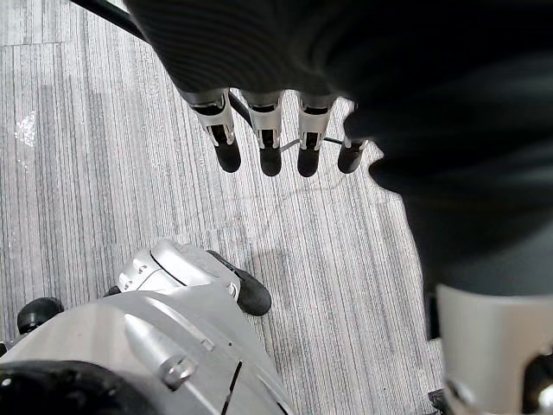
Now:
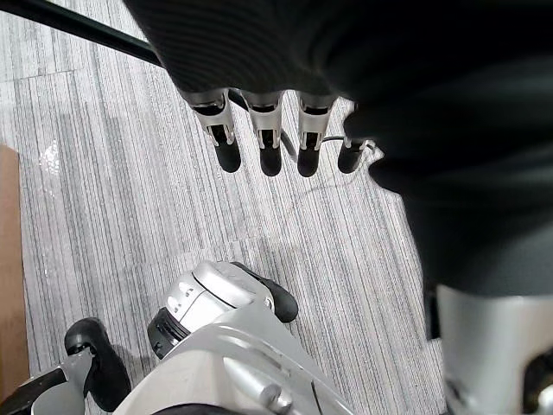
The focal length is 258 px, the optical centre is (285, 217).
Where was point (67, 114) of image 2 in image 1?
[49, 86]
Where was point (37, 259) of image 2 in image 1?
[2, 231]
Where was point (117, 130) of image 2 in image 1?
[100, 106]
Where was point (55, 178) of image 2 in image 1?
[30, 149]
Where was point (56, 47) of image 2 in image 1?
[45, 17]
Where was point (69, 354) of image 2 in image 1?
[21, 333]
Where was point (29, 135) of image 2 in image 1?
[7, 103]
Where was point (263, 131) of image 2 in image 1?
on the gripper
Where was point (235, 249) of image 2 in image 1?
[211, 237]
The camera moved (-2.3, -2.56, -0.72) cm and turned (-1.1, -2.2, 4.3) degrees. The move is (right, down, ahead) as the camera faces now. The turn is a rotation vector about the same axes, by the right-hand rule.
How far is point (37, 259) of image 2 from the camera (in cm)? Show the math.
In image 1: (2, 231)
Lens distortion: too large to triangulate
Depth ≈ 49.7 cm
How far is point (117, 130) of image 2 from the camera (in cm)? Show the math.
In image 1: (100, 106)
Lens distortion: small
Without the rotation = (100, 106) rotated by (1.1, 2.2, -4.3) degrees = (105, 117)
Disparity in y = 117 − 130 = -13 px
Pixels from centre = 117 − 217 = -100 px
Depth = (focal length × move down − pixels from centre × move ahead) ÷ disparity = (258 × (-2.56) − (-100) × (-0.72)) ÷ (-13) = (-660.48 − 72) ÷ (-13) = -732.48 ÷ (-13) = 56.3 cm
